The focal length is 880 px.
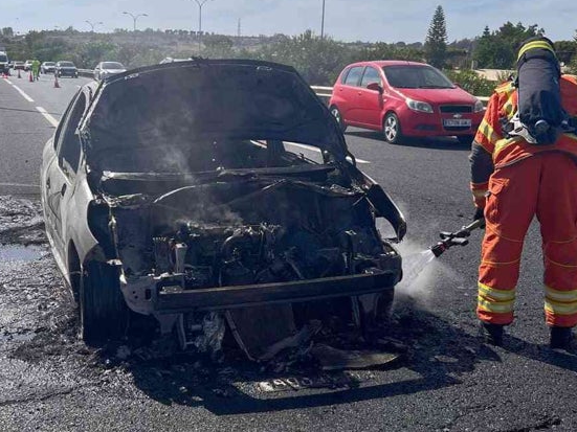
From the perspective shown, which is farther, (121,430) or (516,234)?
(516,234)

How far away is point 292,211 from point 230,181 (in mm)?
396

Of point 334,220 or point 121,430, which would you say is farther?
point 334,220

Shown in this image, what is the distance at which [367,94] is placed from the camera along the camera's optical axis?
1710 cm

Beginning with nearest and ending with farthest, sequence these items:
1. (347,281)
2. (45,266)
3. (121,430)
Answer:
(121,430) < (347,281) < (45,266)

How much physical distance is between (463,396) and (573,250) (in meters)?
1.10

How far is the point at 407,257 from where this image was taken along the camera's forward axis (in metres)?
6.28

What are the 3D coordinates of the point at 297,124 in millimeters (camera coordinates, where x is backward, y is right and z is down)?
(-5963, 63, -616)

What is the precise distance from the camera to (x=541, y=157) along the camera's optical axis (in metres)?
4.57

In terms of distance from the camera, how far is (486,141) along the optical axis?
4937 millimetres

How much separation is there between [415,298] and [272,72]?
181 centimetres

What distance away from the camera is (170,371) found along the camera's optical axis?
14.3 feet

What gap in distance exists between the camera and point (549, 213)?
462cm

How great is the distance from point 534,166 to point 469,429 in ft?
4.99

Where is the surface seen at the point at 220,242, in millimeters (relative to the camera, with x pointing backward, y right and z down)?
(-4623, -358, 137)

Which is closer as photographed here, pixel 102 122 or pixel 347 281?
pixel 347 281

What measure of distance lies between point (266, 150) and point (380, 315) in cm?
184

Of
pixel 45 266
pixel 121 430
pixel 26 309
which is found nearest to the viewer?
pixel 121 430

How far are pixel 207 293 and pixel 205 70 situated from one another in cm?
212

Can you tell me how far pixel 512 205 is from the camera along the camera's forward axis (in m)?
4.64

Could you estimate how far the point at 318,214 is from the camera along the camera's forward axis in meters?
5.09

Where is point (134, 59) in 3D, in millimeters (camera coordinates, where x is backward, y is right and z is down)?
(-70272, -12316, -12568)

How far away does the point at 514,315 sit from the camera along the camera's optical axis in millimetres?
5391
